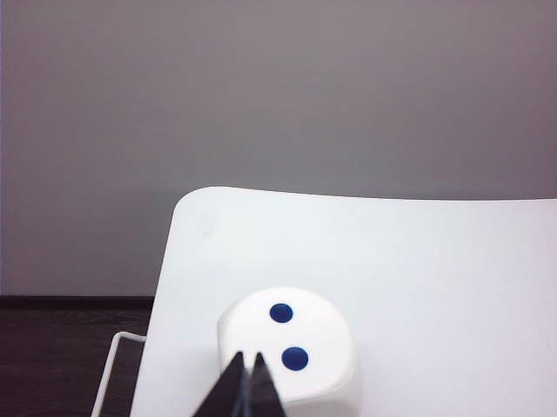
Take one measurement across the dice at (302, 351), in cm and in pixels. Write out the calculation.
Real size ~ 7.9 cm
Endpoints: (218, 351), (356, 351)
Size in the image = 356 - 218 = 138 px
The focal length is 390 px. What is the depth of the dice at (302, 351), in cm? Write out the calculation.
Distance from the camera = focal length * real size / size in the image = 390 * 7.9 / 138 = 22.3 cm
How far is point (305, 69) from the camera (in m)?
0.73
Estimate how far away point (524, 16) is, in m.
0.69
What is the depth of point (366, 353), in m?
0.32
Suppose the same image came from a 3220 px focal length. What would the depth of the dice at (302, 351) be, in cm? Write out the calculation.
Distance from the camera = focal length * real size / size in the image = 3220 * 7.9 / 138 = 184.3 cm
